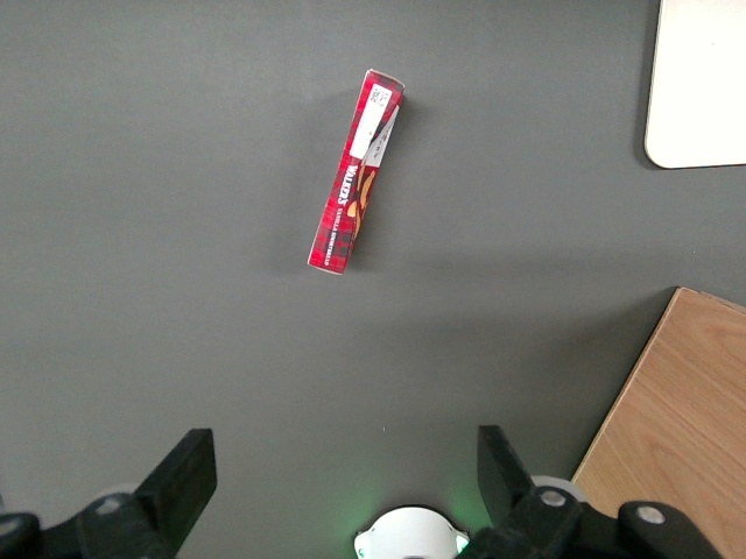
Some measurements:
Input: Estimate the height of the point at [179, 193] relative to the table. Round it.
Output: 0 inches
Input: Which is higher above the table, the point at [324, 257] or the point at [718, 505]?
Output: The point at [718, 505]
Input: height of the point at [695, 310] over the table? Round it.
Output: 2 inches
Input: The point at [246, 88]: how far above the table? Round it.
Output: 0 inches
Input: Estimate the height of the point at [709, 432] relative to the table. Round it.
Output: 6 inches
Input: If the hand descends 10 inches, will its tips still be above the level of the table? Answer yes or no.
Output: Yes
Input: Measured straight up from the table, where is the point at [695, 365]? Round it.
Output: 4 inches
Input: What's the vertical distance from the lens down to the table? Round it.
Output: 23 inches
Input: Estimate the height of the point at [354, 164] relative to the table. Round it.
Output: 4 inches
